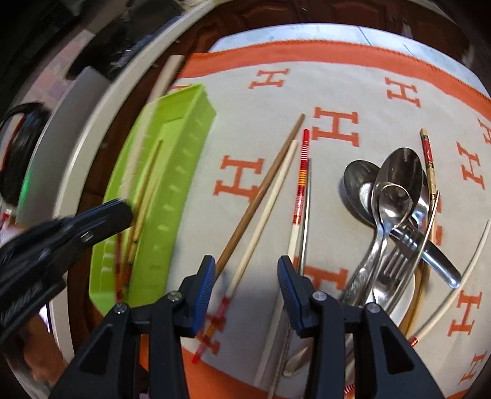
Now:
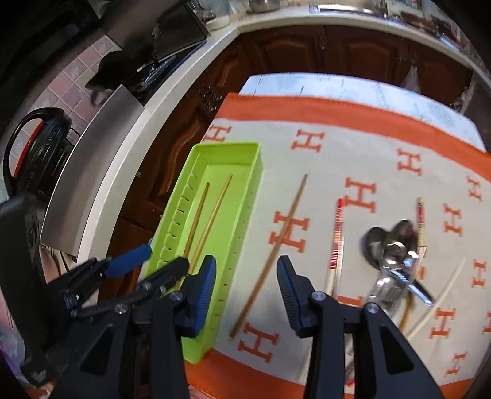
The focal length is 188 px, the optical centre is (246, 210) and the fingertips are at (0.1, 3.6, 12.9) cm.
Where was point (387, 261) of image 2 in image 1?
[381, 211]
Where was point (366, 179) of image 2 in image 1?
[344, 108]
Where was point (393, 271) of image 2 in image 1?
[394, 229]
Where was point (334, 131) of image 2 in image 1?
[301, 66]
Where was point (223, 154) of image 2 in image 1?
[173, 106]
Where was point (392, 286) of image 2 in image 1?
[392, 252]
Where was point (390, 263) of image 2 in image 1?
[388, 216]
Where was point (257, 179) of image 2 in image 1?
[202, 123]
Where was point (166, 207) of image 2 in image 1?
[115, 170]
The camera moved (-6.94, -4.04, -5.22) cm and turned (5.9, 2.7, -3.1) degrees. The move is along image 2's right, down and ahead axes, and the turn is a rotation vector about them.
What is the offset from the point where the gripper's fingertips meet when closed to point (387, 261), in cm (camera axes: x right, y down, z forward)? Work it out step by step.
Same point in image 1: (381, 211)
Lens distortion: too large to triangulate
Depth ≈ 16.6 cm
Right of the camera ≈ 16.3 cm
Down from the camera ≈ 5.8 cm
Offset = (right, down, depth) - fingertips = (16.3, 5.8, 16.6) - (0.1, 3.6, 12.9) = (16.2, 2.2, 3.7) cm
Between the fingers? no
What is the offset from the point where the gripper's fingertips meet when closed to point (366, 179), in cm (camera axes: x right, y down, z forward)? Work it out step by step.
Same point in image 1: (344, 108)
Lens distortion: too large to triangulate
Depth ≈ 22.0 cm
Right of the camera ≈ 16.8 cm
Down from the camera ≈ -4.3 cm
Offset = (right, down, depth) - fingertips = (16.8, -4.3, 22.0) - (0.1, 3.6, 12.9) = (16.7, -7.9, 9.1) cm
Between the fingers? no
